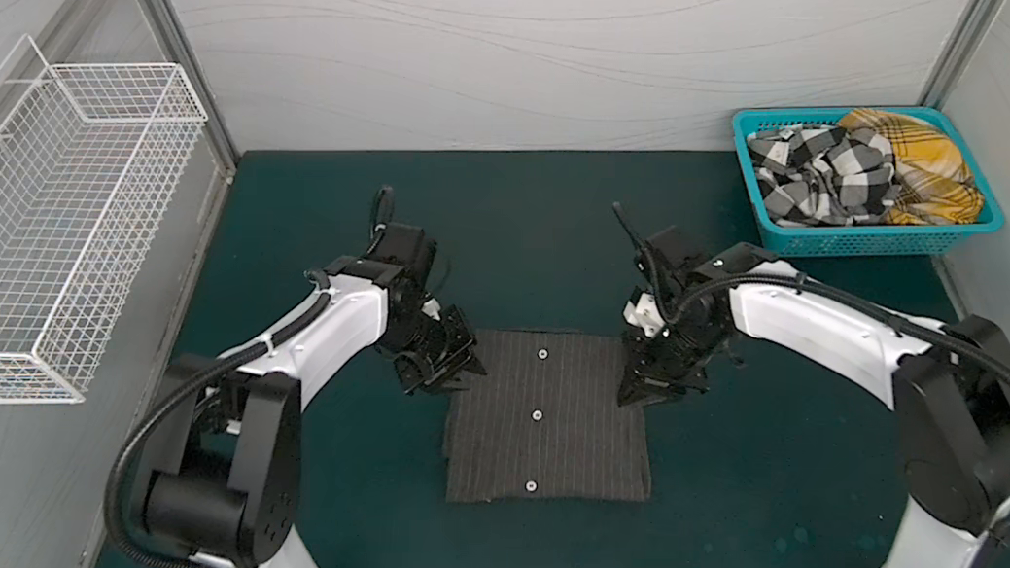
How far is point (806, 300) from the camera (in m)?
0.61
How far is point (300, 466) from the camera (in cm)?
50.9
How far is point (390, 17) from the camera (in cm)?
106.7
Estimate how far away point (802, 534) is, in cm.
84.0
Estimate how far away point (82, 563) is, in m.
0.86
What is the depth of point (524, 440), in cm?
86.9
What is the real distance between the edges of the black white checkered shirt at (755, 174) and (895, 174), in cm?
19.8
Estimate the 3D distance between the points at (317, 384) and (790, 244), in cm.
75.5
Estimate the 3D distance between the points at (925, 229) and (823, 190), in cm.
15.2
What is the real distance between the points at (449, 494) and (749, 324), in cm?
43.0
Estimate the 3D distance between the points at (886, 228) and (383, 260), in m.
0.76
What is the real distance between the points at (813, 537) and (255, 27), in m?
1.03
